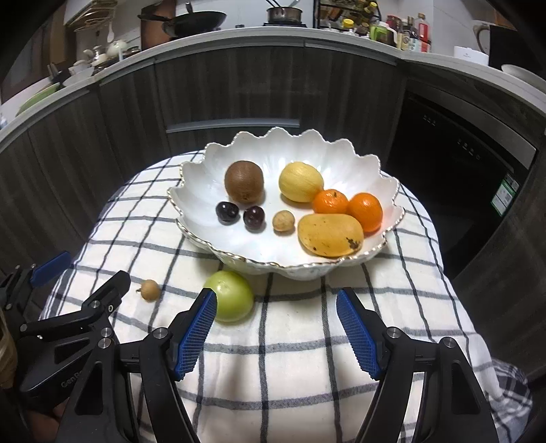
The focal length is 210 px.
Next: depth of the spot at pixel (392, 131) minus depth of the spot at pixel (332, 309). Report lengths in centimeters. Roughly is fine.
51
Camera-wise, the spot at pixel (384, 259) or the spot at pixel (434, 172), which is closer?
spot at pixel (384, 259)
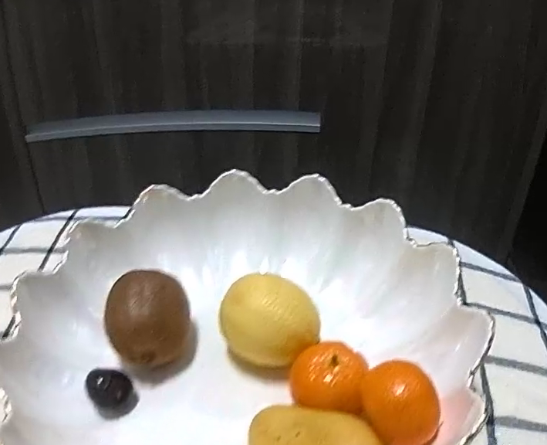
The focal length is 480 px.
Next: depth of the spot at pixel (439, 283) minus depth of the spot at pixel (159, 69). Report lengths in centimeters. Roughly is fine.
-52
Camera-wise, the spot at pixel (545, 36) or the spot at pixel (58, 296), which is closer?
spot at pixel (58, 296)
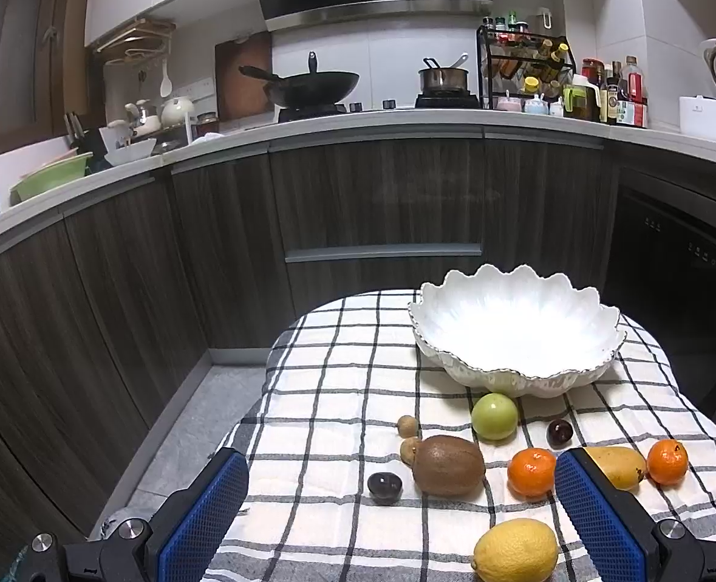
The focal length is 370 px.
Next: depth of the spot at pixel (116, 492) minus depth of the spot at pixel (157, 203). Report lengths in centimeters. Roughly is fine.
-30
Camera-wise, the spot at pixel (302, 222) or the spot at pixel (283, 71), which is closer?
spot at pixel (302, 222)
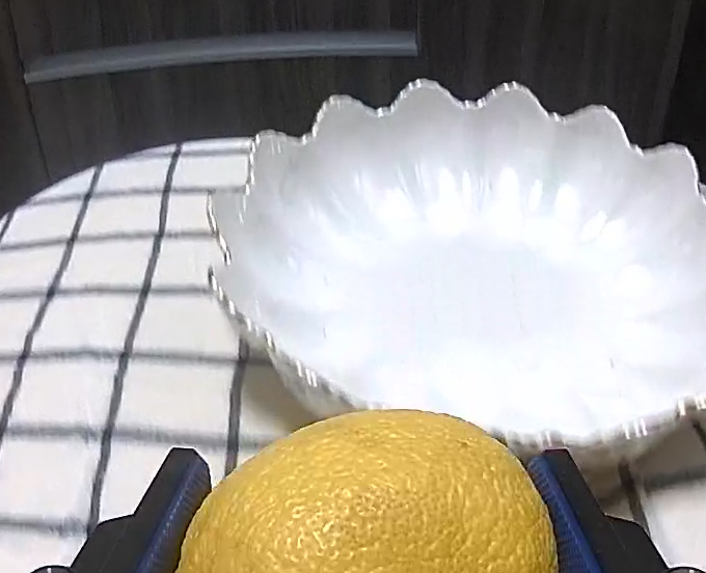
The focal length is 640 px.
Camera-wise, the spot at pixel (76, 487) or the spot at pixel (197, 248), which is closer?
spot at pixel (76, 487)
